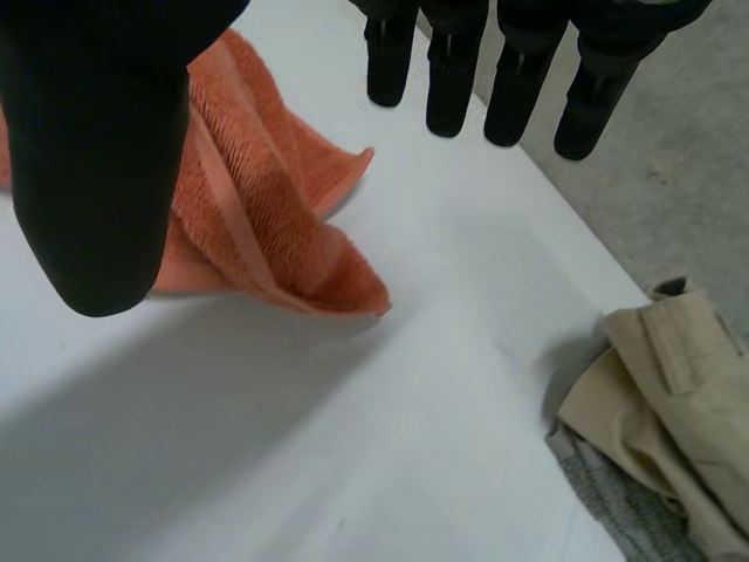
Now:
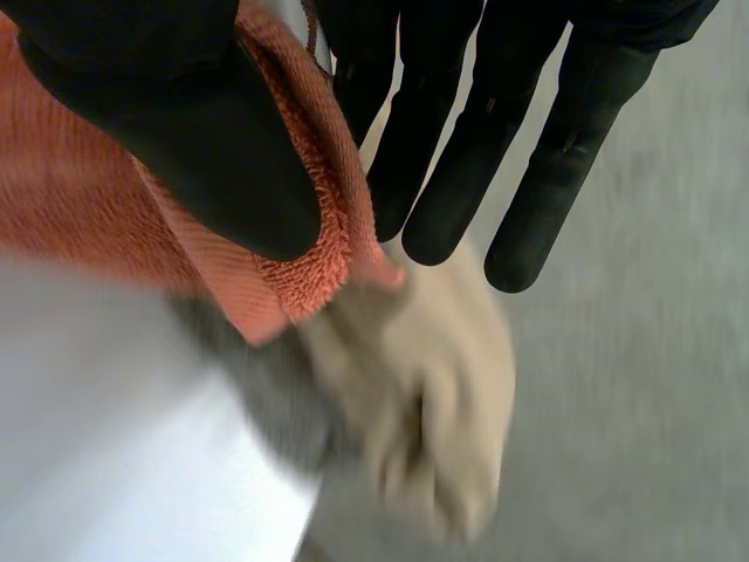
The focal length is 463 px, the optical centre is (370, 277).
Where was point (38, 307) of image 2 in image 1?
[520, 500]
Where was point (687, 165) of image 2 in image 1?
out of view
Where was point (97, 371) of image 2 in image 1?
[552, 541]
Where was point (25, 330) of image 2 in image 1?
[520, 516]
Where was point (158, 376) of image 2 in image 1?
[578, 541]
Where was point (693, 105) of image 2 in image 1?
out of view
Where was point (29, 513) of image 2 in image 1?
out of view
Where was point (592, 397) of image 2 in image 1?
out of view
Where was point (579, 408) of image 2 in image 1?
out of view
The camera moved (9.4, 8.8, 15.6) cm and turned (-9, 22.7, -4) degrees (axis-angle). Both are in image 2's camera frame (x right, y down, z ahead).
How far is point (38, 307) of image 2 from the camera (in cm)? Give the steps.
Match in image 1: (520, 500)
Lens distortion: small
Without the rotation = (520, 500) rotated by (9, -22.7, 4) degrees = (316, 412)
Disparity in x = 316 - 38 = 278 px
Pixels from centre = 316 - 370 = -54 px
Depth = (focal length × move right - pixels from centre × move ahead) / disparity = (463 × 9.4 - (-54) × 15.6) / 278 = (4352.2 - (-842.4)) / 278 = 5194.6 / 278 = 18.7 cm
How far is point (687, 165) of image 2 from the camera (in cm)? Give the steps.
Match in image 1: out of view, so can't triangulate
Estimated depth ≈ 53.6 cm
